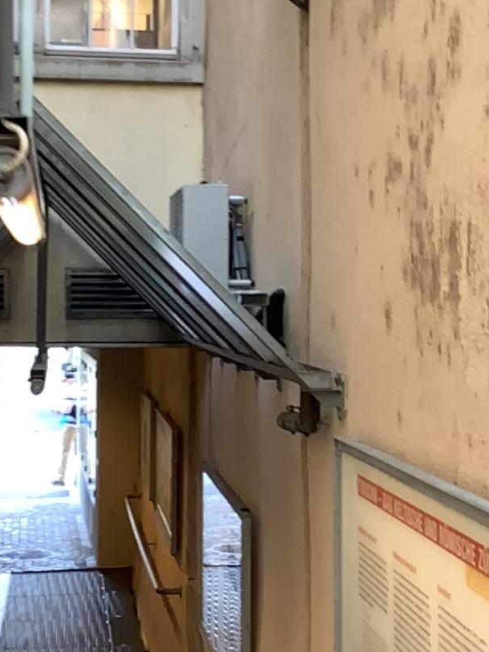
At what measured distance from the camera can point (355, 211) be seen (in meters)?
3.39

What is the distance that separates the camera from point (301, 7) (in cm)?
421

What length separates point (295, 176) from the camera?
14.5ft

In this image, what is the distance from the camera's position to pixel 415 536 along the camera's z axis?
8.47ft

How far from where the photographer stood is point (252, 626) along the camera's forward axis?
16.2ft

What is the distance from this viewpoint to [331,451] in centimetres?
343

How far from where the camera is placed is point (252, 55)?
4817 millimetres

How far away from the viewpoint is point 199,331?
3.83 meters
